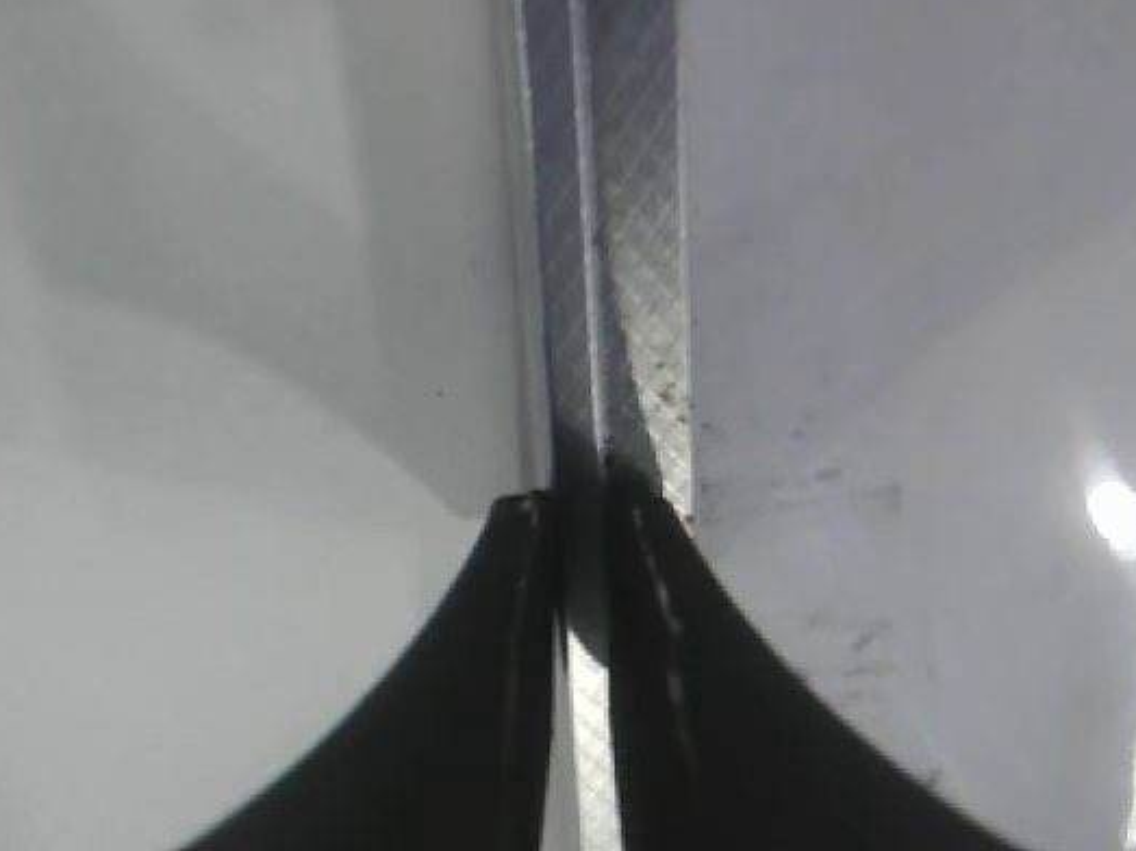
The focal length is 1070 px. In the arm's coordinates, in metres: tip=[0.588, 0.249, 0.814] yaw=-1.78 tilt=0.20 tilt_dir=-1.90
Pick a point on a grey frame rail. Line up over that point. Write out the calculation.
Grey frame rail: pixel (617, 133)
Where the gripper would land: (574, 572)
Gap right in the image ~ 0.003 m
Gap up in the image ~ 0.053 m
Image right, in the arm's axes = (cos(yaw), sin(yaw)) = (cos(-1.78), sin(-1.78)) = (-0.208, -0.978)
Image up, in the arm's axes = (-sin(yaw), cos(yaw)) = (0.978, -0.208)
Move = gap right * image right + gap up * image up = 0.003 * (-0.208, -0.978) + 0.053 * (0.978, -0.208) = (0.051, -0.014) m
Goal = tip + move = (0.588, 0.249) + (0.051, -0.014) = (0.639, 0.235) m
Length of the move = sqrt(0.051**2 + (-0.014)**2) = 0.053 m
Lined up already (within 0.02 m)? 0.053 >= 0.02, so no
